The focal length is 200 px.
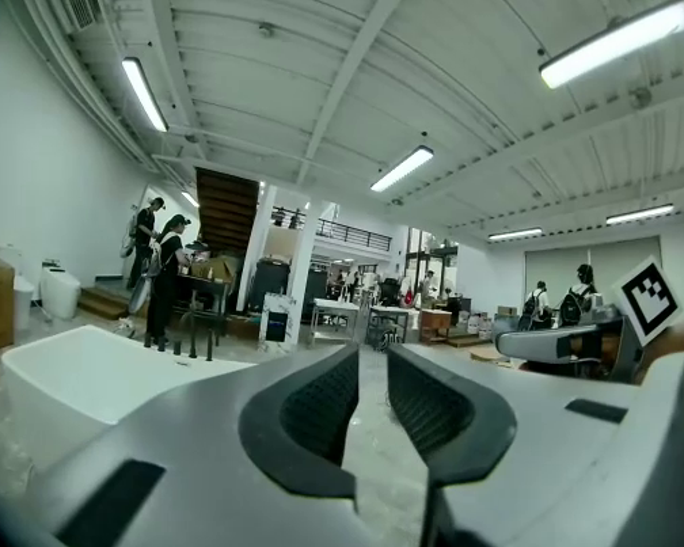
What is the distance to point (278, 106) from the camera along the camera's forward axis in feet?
6.015

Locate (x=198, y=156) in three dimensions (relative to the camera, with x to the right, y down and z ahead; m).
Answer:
(-2.531, -1.896, 2.885)

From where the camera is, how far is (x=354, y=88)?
144.5 cm

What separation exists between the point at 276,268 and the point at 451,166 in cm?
327.3

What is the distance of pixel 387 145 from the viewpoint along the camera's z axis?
219.6cm

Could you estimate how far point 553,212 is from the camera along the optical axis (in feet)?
7.644

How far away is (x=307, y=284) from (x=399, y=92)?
3.267 metres

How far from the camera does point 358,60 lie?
1039 mm

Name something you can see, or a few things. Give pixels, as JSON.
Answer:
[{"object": "tub", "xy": [84, 371]}]

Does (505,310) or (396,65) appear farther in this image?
(505,310)

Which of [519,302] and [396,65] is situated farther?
[519,302]

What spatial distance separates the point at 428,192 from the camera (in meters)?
2.926

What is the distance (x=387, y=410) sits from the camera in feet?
5.940

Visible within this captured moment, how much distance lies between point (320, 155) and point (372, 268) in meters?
3.302

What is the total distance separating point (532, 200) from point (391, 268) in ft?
11.585

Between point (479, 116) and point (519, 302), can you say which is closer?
point (479, 116)

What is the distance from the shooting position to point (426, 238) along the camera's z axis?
5.163 m

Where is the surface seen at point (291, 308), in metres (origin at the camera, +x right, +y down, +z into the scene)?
(-0.751, 0.524, 3.039)
